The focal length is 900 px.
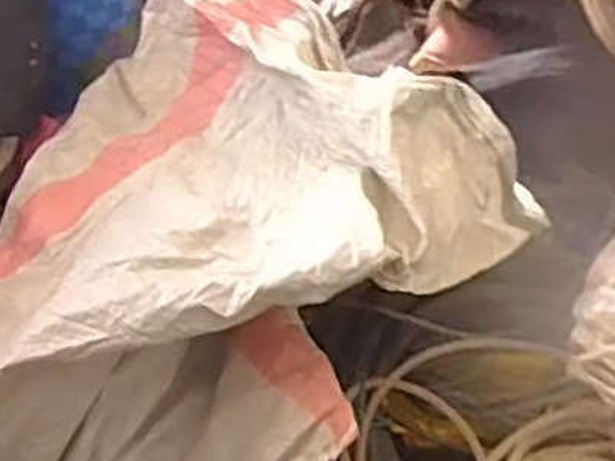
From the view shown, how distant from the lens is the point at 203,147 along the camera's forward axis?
867 millimetres

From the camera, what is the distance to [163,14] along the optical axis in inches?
36.52

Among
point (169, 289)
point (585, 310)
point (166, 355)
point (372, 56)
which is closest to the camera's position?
point (169, 289)

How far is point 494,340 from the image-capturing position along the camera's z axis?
926mm

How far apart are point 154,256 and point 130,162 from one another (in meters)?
0.158

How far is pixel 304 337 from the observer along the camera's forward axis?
32.31 inches

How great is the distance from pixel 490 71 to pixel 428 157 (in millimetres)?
283

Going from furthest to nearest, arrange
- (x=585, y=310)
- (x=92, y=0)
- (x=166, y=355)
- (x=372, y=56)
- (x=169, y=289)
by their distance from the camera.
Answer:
(x=372, y=56), (x=92, y=0), (x=585, y=310), (x=166, y=355), (x=169, y=289)

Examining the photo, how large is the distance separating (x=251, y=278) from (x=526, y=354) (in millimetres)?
326

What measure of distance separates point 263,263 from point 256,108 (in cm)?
19.7

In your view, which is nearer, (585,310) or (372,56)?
(585,310)

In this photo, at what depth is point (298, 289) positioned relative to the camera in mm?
723

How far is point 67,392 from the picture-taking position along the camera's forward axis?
30.71 inches

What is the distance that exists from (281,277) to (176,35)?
0.332 metres

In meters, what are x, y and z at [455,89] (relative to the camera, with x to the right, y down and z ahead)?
(0.114, -0.112, 0.794)

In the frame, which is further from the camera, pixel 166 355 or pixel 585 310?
pixel 585 310

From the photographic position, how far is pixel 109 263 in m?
0.741

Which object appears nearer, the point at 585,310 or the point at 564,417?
the point at 564,417

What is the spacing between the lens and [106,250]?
758mm

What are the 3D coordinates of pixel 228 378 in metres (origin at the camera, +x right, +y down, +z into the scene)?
(-0.075, 0.141, 0.853)

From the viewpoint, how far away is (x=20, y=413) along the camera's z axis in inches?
29.46

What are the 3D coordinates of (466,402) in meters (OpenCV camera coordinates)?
(0.148, 0.168, 0.911)
